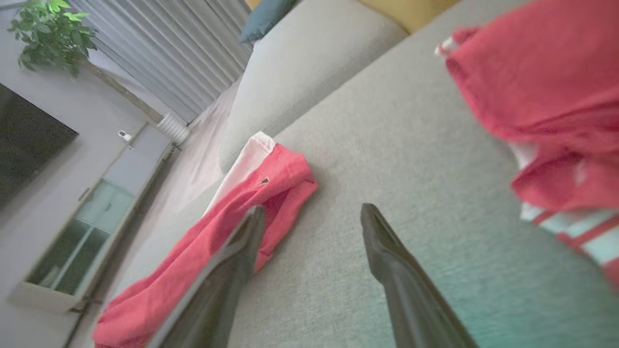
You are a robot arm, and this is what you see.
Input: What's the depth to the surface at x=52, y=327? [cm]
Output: Close to 156.9 cm.
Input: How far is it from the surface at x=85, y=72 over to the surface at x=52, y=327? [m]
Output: It comes to 2.817 m.
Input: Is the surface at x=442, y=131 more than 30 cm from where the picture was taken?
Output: No
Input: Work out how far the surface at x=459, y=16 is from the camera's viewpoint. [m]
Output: Looks like 0.248 m.
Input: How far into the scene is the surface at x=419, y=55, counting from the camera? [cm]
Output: 24.4 cm.
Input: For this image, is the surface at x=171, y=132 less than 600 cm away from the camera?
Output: Yes
